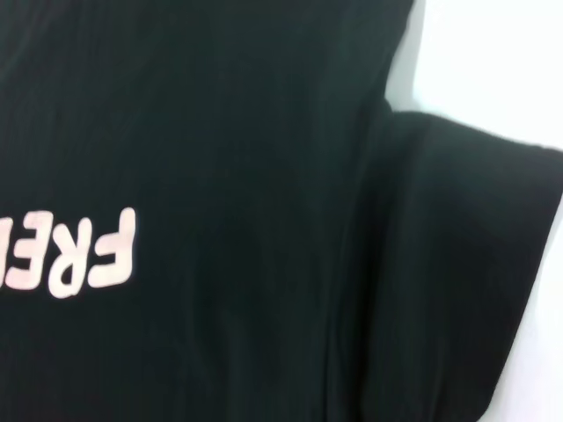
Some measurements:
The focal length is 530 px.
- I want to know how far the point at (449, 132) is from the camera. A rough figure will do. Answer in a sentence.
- The range from the camera to the point at (449, 132) is 0.26 metres.
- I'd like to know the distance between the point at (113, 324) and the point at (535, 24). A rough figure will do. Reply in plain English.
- Straight-line distance, the point at (113, 324) to the point at (535, 24): 0.28 metres.
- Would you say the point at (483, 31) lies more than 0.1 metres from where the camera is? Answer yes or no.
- yes
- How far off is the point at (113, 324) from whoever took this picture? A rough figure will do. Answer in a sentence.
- The point at (113, 324) has a depth from the camera of 0.31 metres.
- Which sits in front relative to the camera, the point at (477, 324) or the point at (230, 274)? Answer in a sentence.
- From the camera's viewpoint, the closer of the point at (477, 324) and the point at (230, 274) is the point at (477, 324).
